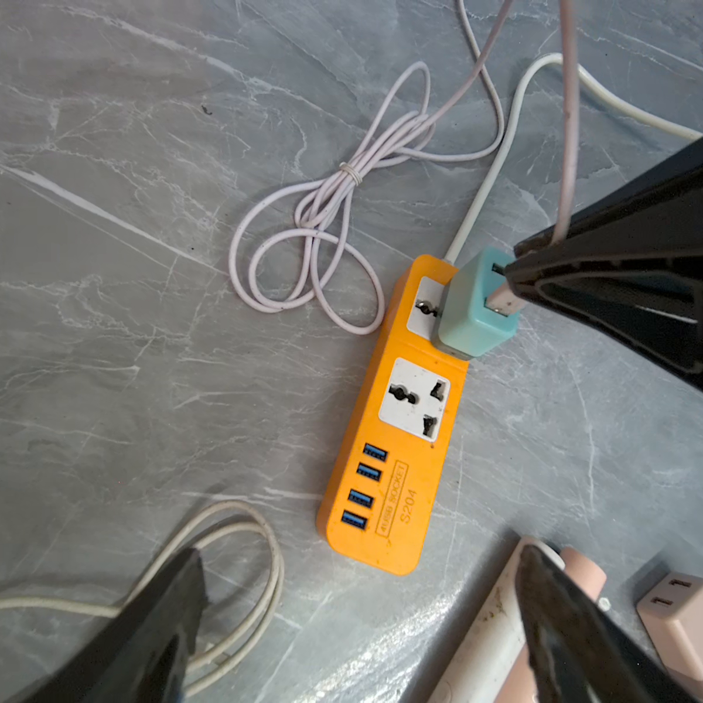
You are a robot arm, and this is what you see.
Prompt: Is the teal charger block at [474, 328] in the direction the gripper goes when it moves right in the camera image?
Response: Yes

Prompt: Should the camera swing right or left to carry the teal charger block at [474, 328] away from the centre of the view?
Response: Left

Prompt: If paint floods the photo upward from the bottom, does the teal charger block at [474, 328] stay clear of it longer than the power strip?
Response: Yes

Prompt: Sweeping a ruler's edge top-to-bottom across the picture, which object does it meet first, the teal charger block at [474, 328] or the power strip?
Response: The teal charger block

